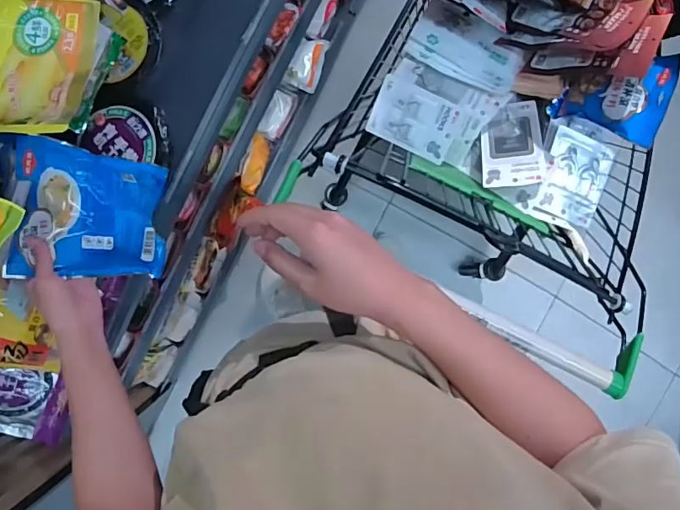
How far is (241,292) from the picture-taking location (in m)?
1.576

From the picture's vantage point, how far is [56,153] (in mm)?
552

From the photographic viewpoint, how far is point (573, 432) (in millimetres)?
393

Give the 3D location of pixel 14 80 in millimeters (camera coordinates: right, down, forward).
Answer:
(-270, -150, 357)

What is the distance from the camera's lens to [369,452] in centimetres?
32.3

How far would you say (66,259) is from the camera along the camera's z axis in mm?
552

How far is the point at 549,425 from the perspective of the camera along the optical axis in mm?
399

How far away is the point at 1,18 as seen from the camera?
0.314 metres

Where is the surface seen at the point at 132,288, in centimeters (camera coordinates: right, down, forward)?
(-38.0, 6.5, 90.1)

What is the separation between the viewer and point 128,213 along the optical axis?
0.610 meters

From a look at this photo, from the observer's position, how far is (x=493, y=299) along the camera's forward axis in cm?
156.2
